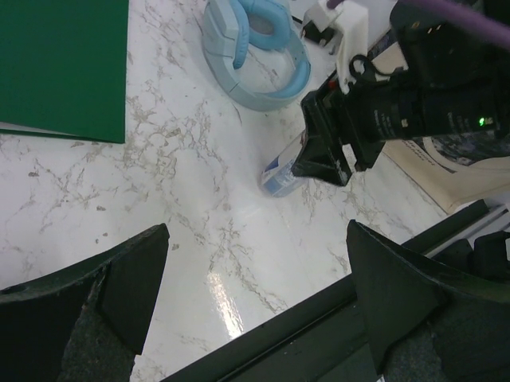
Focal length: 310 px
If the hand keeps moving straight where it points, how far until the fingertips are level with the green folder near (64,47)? 331 millimeters
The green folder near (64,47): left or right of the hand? left
